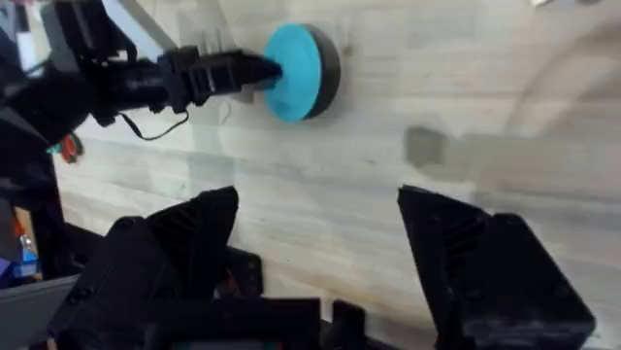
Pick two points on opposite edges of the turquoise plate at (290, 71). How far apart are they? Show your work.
Physical size ≈ 10.9 cm
Edge pixels: (295, 121), (307, 24)
Size in the image = √((307 − 295)² + (121 − 24)²) = 98 px
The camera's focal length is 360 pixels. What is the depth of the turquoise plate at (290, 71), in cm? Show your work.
Distance from the camera = focal length × physical size ÷ size in the image = 360 × 10.9 ÷ 98 = 40.0 cm
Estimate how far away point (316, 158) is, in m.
0.46
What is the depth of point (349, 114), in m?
0.42
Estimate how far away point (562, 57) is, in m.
0.30
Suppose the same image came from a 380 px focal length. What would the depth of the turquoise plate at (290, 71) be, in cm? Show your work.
Distance from the camera = focal length × physical size ÷ size in the image = 380 × 10.9 ÷ 98 = 42.3 cm
